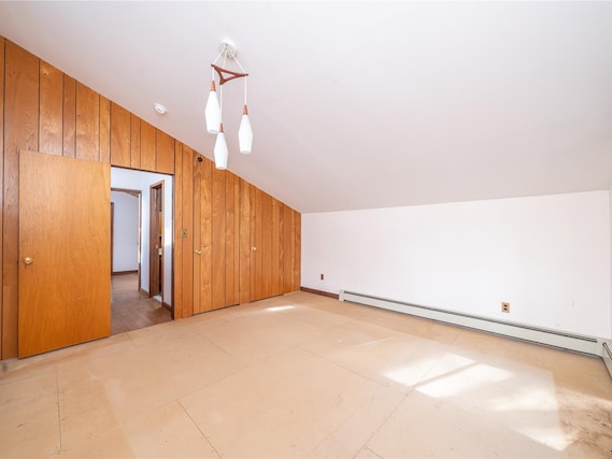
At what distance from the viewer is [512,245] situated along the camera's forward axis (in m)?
2.83

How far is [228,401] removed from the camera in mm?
1783

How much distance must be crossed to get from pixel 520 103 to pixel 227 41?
2.13m

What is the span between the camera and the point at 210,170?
379 cm

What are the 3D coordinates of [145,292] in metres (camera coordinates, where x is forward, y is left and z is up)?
(4.79, 2.92, -1.16)

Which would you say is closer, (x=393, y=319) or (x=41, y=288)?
(x=41, y=288)

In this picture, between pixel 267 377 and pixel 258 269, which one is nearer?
pixel 267 377

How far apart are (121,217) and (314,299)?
19.6ft

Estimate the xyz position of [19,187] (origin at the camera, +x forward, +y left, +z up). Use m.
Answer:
(2.42, 2.60, 0.38)

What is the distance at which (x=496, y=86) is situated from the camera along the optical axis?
5.56 feet

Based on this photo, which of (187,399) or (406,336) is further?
(406,336)

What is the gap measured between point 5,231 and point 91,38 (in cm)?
187

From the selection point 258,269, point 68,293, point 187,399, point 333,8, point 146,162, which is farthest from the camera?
point 258,269

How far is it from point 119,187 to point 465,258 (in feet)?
20.3

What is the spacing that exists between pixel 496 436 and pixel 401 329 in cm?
163

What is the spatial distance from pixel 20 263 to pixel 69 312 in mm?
613

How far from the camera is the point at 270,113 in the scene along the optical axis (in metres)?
2.54

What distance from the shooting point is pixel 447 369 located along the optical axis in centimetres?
217

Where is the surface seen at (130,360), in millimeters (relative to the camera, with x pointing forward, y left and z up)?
(2372, 1578, -1185)

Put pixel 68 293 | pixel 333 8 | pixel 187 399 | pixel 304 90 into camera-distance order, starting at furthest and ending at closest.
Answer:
pixel 68 293, pixel 304 90, pixel 187 399, pixel 333 8

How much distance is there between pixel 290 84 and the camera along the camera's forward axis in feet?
7.02

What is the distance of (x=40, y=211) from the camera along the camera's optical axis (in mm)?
2515

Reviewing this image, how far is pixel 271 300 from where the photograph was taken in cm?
447
